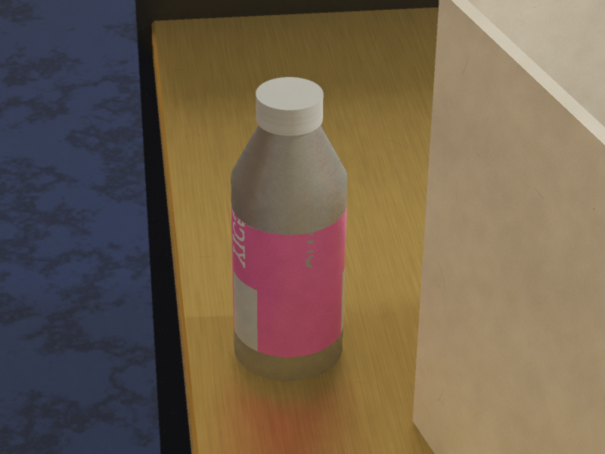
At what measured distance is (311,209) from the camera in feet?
2.292

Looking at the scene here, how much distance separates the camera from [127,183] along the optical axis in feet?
6.870

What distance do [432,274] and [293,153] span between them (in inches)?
3.26

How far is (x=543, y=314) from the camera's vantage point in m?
0.577

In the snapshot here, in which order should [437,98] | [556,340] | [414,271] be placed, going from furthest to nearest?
[414,271] > [437,98] > [556,340]

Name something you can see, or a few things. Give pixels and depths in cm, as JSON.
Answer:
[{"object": "bottle", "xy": [288, 237], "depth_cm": 70.5}]

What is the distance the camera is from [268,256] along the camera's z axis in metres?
0.712

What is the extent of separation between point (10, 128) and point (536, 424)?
170.2cm

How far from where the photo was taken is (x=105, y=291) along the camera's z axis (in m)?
1.891

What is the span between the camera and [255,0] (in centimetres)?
107.1

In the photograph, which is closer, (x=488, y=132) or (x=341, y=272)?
(x=488, y=132)

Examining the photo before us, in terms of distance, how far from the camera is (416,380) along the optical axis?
714 millimetres

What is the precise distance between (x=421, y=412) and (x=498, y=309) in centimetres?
11.7

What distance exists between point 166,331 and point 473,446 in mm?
583

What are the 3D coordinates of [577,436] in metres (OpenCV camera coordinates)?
(0.100, 0.077, 0.570)

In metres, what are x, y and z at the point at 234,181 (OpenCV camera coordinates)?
(-0.031, -0.021, 0.712)

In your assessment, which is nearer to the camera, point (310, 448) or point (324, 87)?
point (310, 448)

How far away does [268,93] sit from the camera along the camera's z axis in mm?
694
